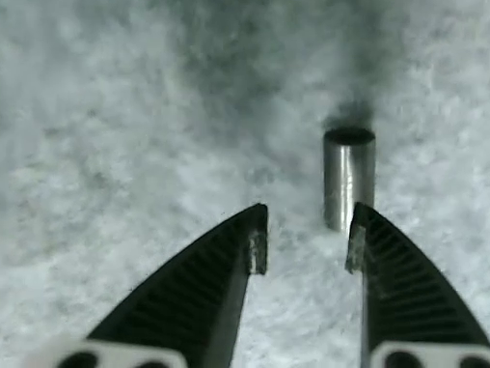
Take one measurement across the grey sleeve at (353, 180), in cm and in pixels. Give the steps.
Real size ~ 1.7 cm
Endpoints: (324, 180), (374, 180)
Apparent size = 374 - 324 = 50 px
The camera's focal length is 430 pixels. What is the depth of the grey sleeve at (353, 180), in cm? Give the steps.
Depth = focal length * real size / apparent size = 430 * 1.7 / 50 = 14.6 cm
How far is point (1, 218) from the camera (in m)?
0.130
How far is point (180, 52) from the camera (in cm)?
12.8
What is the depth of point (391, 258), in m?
0.103
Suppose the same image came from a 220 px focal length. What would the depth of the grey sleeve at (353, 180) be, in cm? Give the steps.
Depth = focal length * real size / apparent size = 220 * 1.7 / 50 = 7.5 cm
